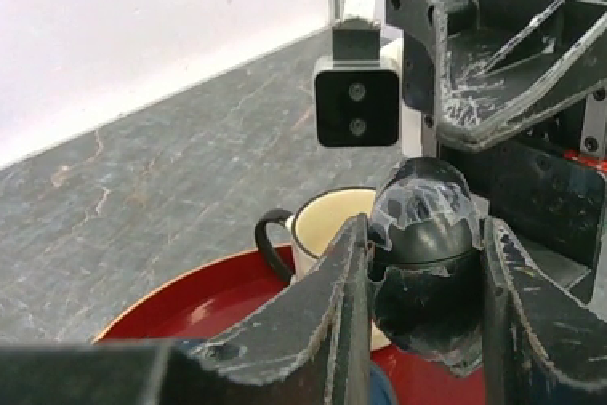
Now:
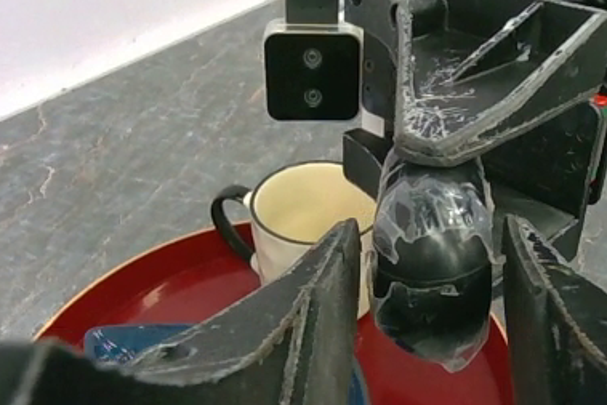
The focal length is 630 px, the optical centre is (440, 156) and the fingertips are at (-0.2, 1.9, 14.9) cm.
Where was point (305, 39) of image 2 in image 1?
[350, 75]
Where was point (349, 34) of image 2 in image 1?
[389, 69]
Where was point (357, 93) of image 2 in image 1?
[397, 122]
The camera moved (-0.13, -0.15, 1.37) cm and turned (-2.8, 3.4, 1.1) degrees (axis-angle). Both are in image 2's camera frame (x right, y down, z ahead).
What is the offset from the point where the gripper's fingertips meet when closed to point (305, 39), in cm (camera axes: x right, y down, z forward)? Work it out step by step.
Match in image 1: (350, 75)
Lens distortion: small
With the camera's turn undone = (350, 75) rotated by (2.8, -3.4, -1.1) degrees = (309, 45)
Shift in y = 45 − 39 = 6 px, too small to triangulate
Estimated depth ≈ 26.3 cm
Right of the camera = (x − centre x) × depth ÷ focal length = (305 − 440) × 26.3 ÷ 630 = -5.6 cm
Down from the camera = (y − centre y) × depth ÷ focal length = (39 − 156) × 26.3 ÷ 630 = -4.9 cm
From the fingertips = (right, down, depth) − fingertips = (-5.6, -4.9, 26.3) − (-0.2, 1.9, 14.9) = (-5.4, -6.8, 11.4) cm
Is that point where the fingertips would close? no
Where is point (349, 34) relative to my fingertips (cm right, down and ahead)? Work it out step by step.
Match in image 1: (389, 69)
Lens distortion: small
With the camera's turn undone = (389, 69) rotated by (2.8, -3.4, -1.1) degrees = (349, 38)
Shift in y = 38 − 34 = 4 px, too small to triangulate
Estimated depth ≈ 26.6 cm
Right of the camera = (x − centre x) × depth ÷ focal length = (349 − 440) × 26.6 ÷ 630 = -3.8 cm
Down from the camera = (y − centre y) × depth ÷ focal length = (34 − 156) × 26.6 ÷ 630 = -5.2 cm
From the fingertips = (right, down, depth) − fingertips = (-3.8, -5.2, 26.6) − (-0.2, 1.9, 14.9) = (-3.6, -7.1, 11.7) cm
Is that point where the fingertips would close? no
